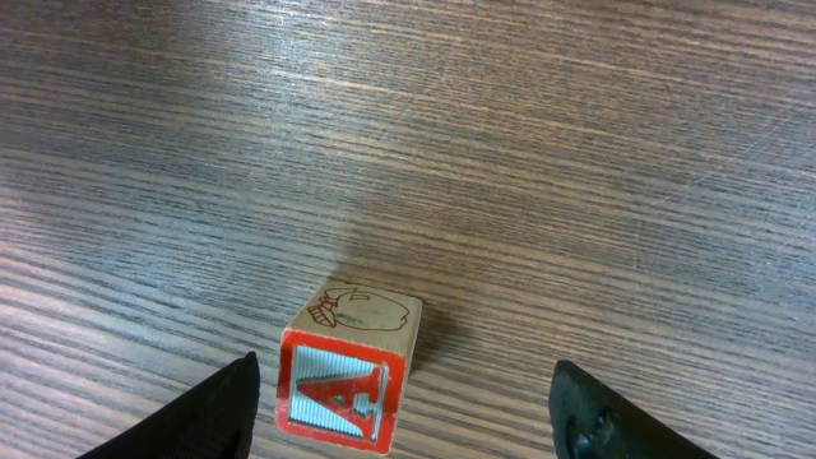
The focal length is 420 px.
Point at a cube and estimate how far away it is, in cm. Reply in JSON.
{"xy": [349, 335], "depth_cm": 9.6}
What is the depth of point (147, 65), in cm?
11.5
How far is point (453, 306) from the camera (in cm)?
12.0
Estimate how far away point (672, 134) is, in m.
0.100
